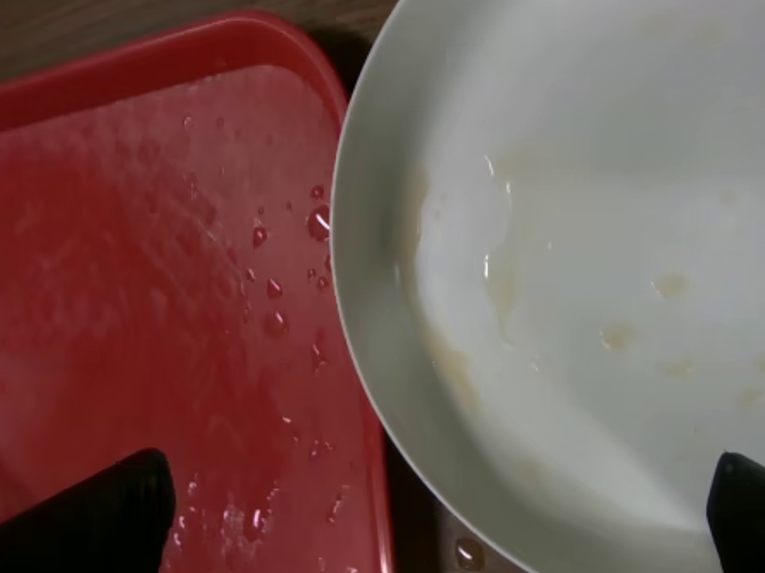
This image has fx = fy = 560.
Query: if the hand moves 31 centimetres straight ahead, does it still fall short of the red tray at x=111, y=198
True or false?
Result: false
Query: the white plate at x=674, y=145 relative to the jaws, all three axes please
Spell it out.
Result: right by six centimetres; up by four centimetres; forward by eight centimetres
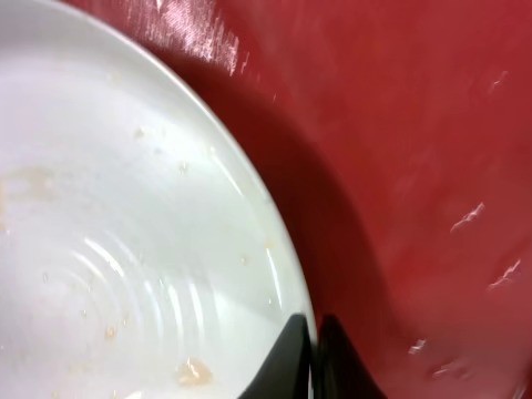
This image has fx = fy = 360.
Query: if the hand moves 4 centimetres straight ahead, does it still fall short of the glossy round plate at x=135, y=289
True or false?
Result: false
